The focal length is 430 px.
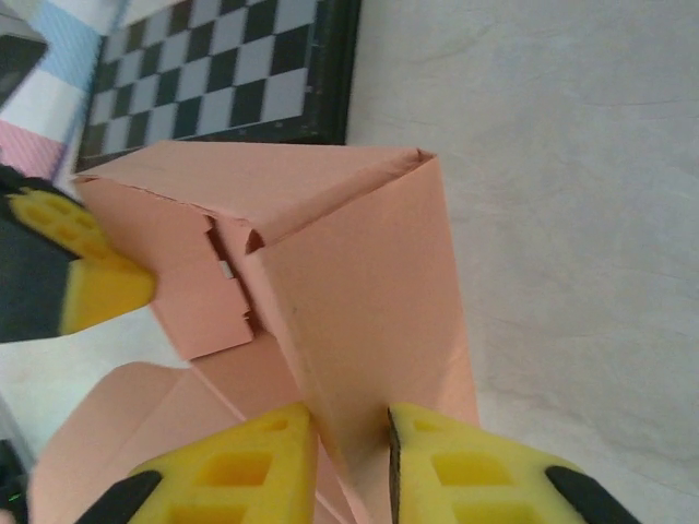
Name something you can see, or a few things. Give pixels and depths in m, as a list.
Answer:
- checkerboard [220, 76]: 0.392 m

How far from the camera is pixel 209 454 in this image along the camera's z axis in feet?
0.227

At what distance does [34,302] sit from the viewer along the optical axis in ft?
0.540

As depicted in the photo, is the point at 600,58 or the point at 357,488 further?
the point at 600,58

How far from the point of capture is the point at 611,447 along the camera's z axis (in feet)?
0.749

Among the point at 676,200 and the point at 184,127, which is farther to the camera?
the point at 184,127

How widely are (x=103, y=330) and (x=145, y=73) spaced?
0.954ft

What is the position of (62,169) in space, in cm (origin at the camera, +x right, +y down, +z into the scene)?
(-40.5, -13.5, 61.2)

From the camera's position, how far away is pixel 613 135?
0.833ft

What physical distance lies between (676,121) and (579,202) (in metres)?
0.065

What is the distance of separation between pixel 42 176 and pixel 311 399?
748mm

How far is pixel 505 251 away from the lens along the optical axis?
27.5 cm

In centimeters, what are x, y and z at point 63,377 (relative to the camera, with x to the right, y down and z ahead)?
(-34.0, 13.8, 51.6)

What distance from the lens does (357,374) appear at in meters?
0.088

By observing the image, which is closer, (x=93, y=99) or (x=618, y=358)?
(x=618, y=358)

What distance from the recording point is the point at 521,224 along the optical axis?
0.272m

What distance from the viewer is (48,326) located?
0.170m

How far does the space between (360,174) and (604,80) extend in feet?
0.843
